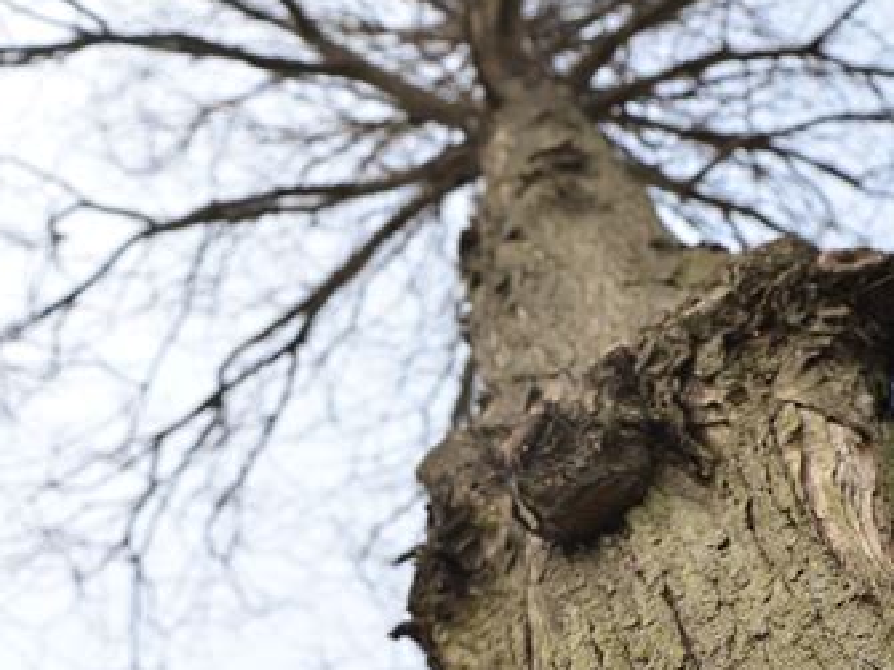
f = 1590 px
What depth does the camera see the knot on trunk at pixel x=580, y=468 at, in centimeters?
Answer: 98.7
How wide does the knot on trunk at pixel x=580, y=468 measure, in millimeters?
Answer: 100
